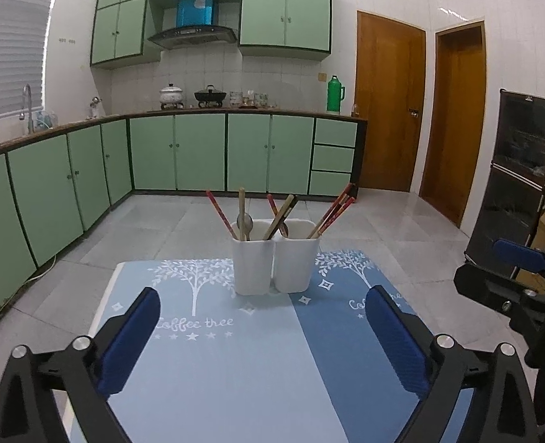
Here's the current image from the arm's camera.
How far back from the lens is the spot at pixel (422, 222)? About 2.08 meters.
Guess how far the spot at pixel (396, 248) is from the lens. About 1.65 meters.
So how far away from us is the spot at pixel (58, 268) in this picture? About 1.12 meters.
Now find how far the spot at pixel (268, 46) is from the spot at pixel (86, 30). About 1.86 meters.
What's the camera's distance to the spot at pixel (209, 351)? About 0.34 meters.
